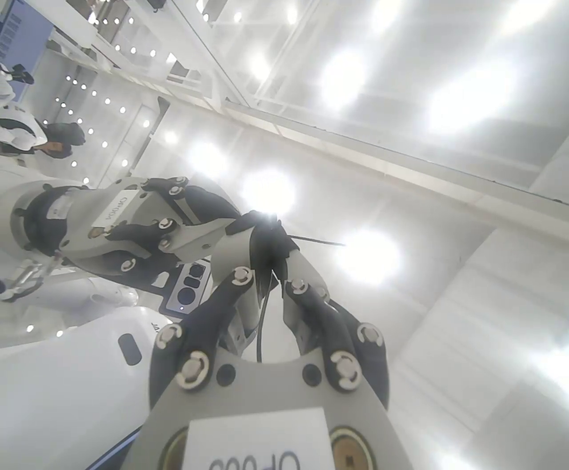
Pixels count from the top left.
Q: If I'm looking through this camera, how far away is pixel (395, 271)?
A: Around 4.04 meters
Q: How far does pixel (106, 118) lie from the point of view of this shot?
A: Around 5.57 meters
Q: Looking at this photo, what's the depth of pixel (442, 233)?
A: Around 3.81 meters
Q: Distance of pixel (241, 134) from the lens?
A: Around 5.12 meters
